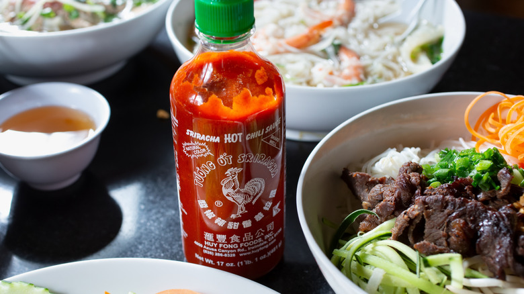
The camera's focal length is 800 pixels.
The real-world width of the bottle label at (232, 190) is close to 6.5 centimeters.
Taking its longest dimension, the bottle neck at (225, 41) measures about 2.9 centimeters.
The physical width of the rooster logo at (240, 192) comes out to 2.5 centimeters.
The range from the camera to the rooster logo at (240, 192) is 49.0 centimeters.
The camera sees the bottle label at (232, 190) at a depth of 48.8 centimeters.
